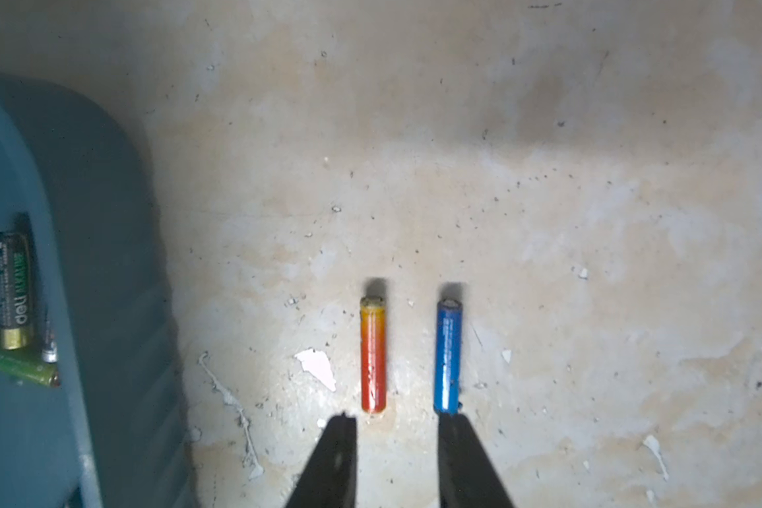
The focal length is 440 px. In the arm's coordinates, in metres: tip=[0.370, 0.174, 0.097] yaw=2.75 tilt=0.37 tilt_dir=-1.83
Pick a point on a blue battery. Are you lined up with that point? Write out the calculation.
Blue battery: pixel (450, 307)
Spot straight below the gripper: (388, 309)
Error right in the picture ≈ 0.024 m
Error up in the picture ≈ 0.001 m
Picture right, in the arm's axes = (cos(yaw), sin(yaw)) = (cos(2.75), sin(2.75)) = (-0.924, 0.382)
Picture up, in the arm's axes = (-sin(yaw), cos(yaw)) = (-0.382, -0.924)
Move = error right × picture right + error up × picture up = 0.024 × (-0.924, 0.382) + 0.001 × (-0.382, -0.924) = (-0.023, 0.008) m
Target = tip + move = (0.370, 0.174) + (-0.023, 0.008) = (0.347, 0.182) m
Distance to move = √((-0.023)² + 0.008²) = 0.024 m
Lined up (within 0.02 m)? 0.024 ≥ 0.02, so no
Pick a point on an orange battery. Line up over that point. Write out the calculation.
Orange battery: pixel (371, 305)
Spot straight below the gripper: (388, 309)
Error right in the picture ≈ -0.006 m
Error up in the picture ≈ 0.002 m
Picture right, in the arm's axes = (cos(yaw), sin(yaw)) = (cos(2.75), sin(2.75)) = (-0.924, 0.382)
Picture up, in the arm's axes = (-sin(yaw), cos(yaw)) = (-0.382, -0.924)
Move = error right × picture right + error up × picture up = -0.006 × (-0.924, 0.382) + 0.002 × (-0.382, -0.924) = (0.005, -0.004) m
Target = tip + move = (0.370, 0.174) + (0.005, -0.004) = (0.375, 0.170) m
Distance to move = √(0.005² + (-0.004)²) = 0.006 m
Already lined up (within 0.02 m)? 0.006 < 0.02, so yes
